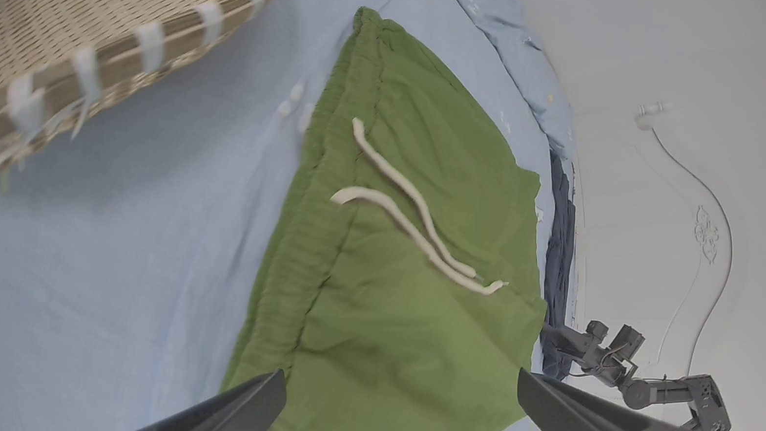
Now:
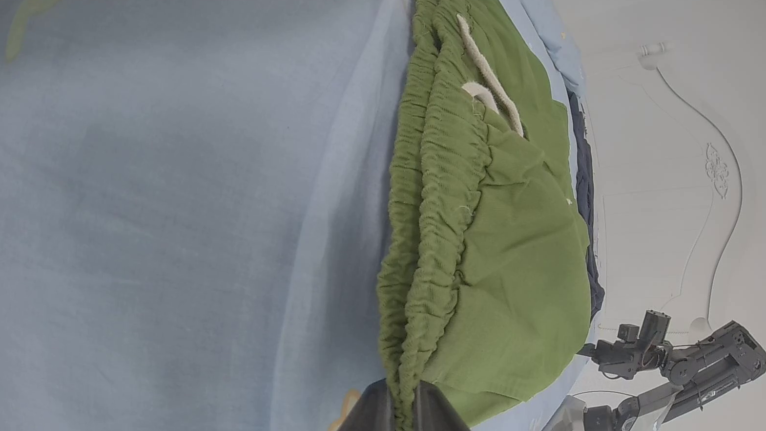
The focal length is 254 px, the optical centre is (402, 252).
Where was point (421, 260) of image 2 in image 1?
[246, 361]
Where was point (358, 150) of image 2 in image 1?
[220, 271]
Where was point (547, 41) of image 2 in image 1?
[533, 103]
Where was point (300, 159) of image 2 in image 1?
[174, 281]
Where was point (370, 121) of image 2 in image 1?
[234, 245]
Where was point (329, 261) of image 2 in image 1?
[190, 349]
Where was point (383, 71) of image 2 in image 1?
[256, 197]
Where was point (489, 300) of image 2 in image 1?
[320, 395]
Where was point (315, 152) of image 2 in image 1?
[184, 276]
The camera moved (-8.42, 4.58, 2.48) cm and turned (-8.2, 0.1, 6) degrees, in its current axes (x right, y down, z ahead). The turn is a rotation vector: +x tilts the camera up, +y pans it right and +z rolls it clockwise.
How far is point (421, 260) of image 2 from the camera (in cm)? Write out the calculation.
Match in image 1: (246, 361)
Lens distortion: too large to triangulate
Depth by eye: about 9.7 cm
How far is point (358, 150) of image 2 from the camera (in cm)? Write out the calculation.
Match in image 1: (220, 271)
Lens distortion: too large to triangulate
Depth by eye: about 10.0 cm
